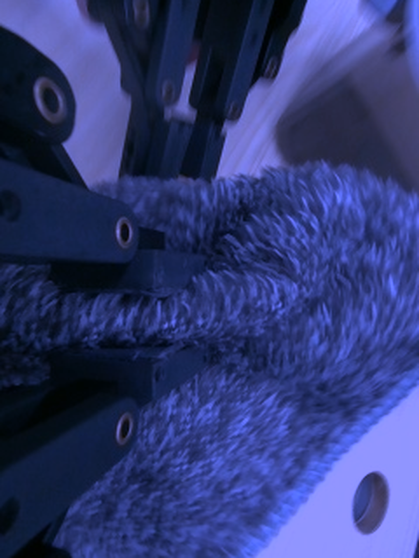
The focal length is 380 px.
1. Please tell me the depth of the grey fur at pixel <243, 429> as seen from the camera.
12 centimetres.
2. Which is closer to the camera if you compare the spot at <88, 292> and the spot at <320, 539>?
The spot at <88, 292>.
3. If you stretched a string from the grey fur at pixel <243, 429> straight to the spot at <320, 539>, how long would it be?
24 centimetres.
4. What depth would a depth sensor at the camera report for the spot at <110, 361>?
8 centimetres.
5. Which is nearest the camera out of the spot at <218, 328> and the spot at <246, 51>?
The spot at <218, 328>.
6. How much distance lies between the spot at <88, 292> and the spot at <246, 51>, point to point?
12 centimetres.
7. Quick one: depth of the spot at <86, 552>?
11 centimetres.
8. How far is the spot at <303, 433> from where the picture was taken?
13 centimetres.
